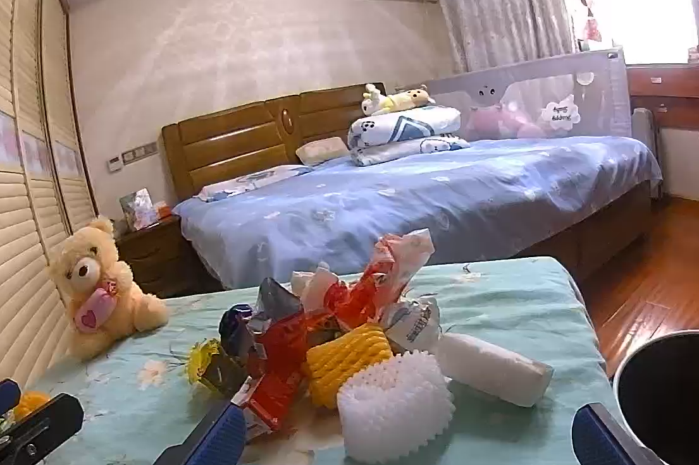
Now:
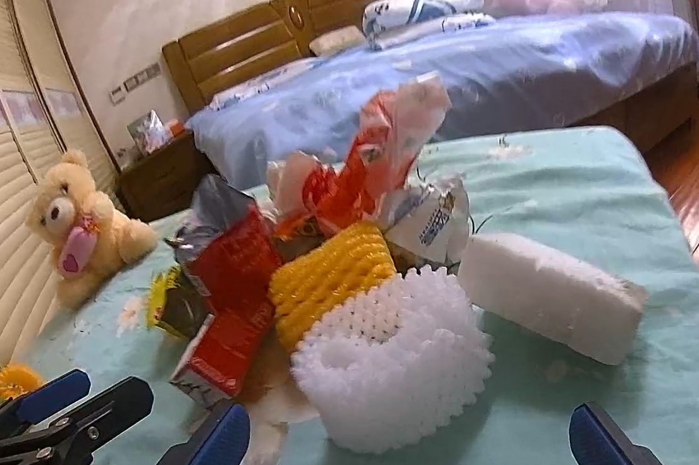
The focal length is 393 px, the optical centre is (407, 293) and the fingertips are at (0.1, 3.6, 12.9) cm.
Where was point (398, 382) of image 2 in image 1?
[401, 412]
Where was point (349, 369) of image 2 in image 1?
[374, 400]
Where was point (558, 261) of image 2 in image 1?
[494, 349]
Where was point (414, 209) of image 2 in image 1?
[404, 317]
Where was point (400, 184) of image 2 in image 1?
[395, 299]
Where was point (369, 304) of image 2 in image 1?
[379, 370]
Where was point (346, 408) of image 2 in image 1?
[370, 427]
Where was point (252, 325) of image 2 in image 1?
[287, 385]
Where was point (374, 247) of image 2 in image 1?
[379, 339]
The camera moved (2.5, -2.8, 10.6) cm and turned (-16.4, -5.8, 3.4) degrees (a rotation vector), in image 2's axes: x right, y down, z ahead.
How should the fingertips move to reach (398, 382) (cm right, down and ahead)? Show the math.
Match in image 1: (401, 412)
Lens distortion: small
With the camera's turn undone = (401, 412) rotated by (16.4, 5.8, -3.4) degrees = (444, 295)
Parallax in y = 295 - 382 = -87 px
Pixels from centre = 295 - 293 = 2 px
Depth = (focal length · move down - pixels from centre · move ahead) / parallax = (393 · (-2.8) - 2 · 10.6) / (-87) = (-1100.4 - 21.2) / (-87) = -1121.6 / (-87) = 12.9 cm
Right of the camera = (x - centre x) · depth / focal length = (398 - 407) · 12.9 / 393 = -0.3 cm
Down from the camera = (y - centre y) · depth / focal length = (382 - 293) · 12.9 / 393 = 2.9 cm
From the fingertips = (right, down, depth) - fingertips = (-0.3, 2.9, 12.9) - (0.1, 3.6, 12.9) = (-0.4, -0.7, 0.0) cm
Would closing now pinch that exact spot? yes
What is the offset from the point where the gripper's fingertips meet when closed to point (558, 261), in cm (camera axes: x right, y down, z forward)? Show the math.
Match in image 1: (494, 349)
Lens distortion: too large to triangulate
Estimated depth ≈ 14.6 cm
Right of the camera ≈ 6.0 cm
Down from the camera ≈ -1.2 cm
From the fingertips = (right, down, depth) - fingertips = (6.0, -1.2, 14.6) - (0.1, 3.6, 12.9) = (5.9, -4.8, 1.7) cm
Would closing now pinch that exact spot? no
